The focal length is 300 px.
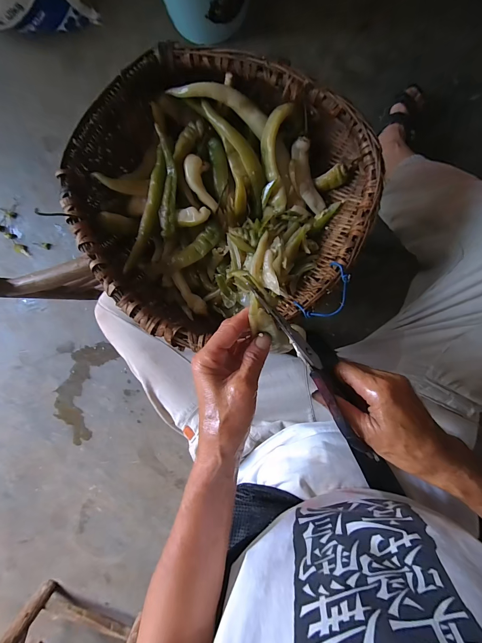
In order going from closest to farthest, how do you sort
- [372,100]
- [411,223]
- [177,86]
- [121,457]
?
[177,86], [411,223], [372,100], [121,457]

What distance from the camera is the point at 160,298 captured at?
0.43 meters

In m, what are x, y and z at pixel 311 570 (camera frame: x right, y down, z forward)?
(0.055, 0.193, 0.229)

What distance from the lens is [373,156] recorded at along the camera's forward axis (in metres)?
0.35

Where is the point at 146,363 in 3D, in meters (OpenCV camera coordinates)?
(-0.143, 0.064, 0.445)

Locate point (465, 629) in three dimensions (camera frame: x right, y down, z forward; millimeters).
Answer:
(132, 181, 174)

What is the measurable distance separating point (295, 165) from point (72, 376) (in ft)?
2.75

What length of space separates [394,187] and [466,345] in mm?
369

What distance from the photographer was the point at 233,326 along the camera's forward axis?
0.913 feet

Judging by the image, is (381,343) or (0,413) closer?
(381,343)

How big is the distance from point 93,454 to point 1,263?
625mm

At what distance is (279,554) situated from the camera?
0.823 feet

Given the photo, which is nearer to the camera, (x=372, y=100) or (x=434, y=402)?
(x=434, y=402)

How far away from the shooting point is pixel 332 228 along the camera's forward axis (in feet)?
1.35

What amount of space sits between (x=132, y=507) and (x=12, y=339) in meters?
0.62

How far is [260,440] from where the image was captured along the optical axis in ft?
1.41

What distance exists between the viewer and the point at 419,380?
42.3 centimetres

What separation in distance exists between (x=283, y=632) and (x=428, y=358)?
36.1 centimetres

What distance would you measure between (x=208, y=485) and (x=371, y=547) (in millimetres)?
140

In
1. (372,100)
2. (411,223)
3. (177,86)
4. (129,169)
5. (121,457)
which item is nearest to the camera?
(177,86)

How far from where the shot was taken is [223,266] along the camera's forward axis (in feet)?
1.40

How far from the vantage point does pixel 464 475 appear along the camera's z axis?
0.836ft

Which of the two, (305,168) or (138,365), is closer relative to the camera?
(305,168)
